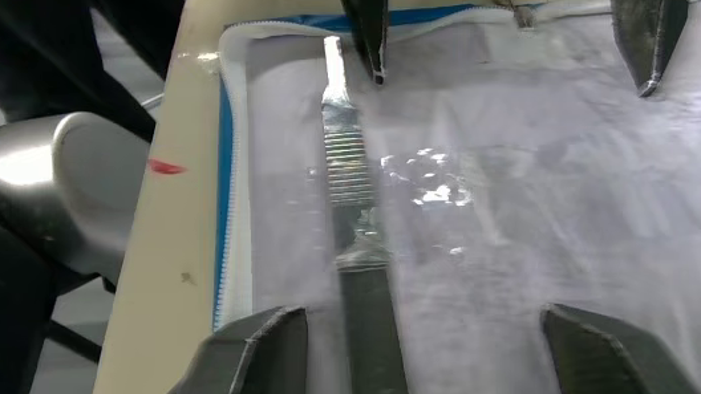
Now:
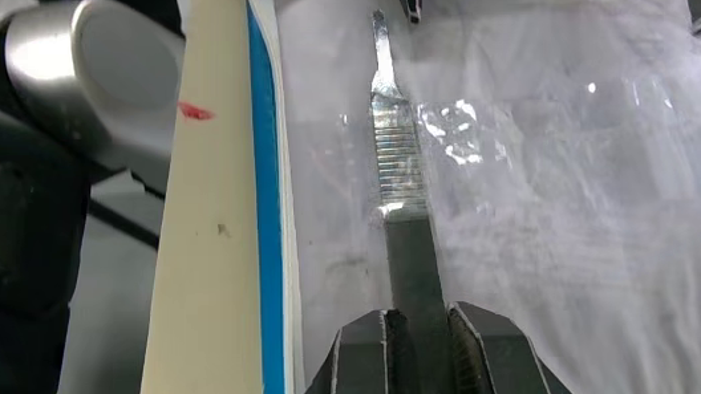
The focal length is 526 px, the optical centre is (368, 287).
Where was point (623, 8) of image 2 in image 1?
[581, 75]
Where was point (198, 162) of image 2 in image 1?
[160, 213]
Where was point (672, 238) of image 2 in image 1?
[652, 276]
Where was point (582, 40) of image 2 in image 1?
[543, 99]
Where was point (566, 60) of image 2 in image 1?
[529, 116]
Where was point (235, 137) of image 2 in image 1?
[200, 189]
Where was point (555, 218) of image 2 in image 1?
[527, 258]
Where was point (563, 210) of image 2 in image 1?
[535, 250]
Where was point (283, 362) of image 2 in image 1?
out of view
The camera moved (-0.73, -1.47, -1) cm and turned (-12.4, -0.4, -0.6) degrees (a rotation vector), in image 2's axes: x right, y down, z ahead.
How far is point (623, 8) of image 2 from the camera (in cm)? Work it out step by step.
Match in image 1: (581, 75)
Lens distortion: small
With the camera's turn undone = (581, 75) rotated by (12.4, 0.4, 0.6) degrees = (615, -71)
Parallax in y = -71 - 8 = -79 px
Pixels from centre = -71 - 287 = -358 px
Depth = (focal length * move down - pixels from centre * move ahead) / parallax = (526 * (-1.47) - (-358) * (-1)) / (-79) = (-773.22 - 358) / (-79) = -1131.22 / (-79) = 14.3 cm
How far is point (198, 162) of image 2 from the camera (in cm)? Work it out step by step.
Match in image 1: (160, 213)
Lens distortion: small
With the camera's turn undone = (160, 213) rotated by (12.4, 0.4, 0.6) degrees = (154, 89)
Parallax in y = 89 - 162 = -73 px
Pixels from centre = 89 - 287 = -198 px
Depth = (focal length * move down - pixels from centre * move ahead) / parallax = (526 * (-1.47) - (-198) * (-1)) / (-73) = (-773.22 - 198) / (-73) = -971.22 / (-73) = 13.3 cm
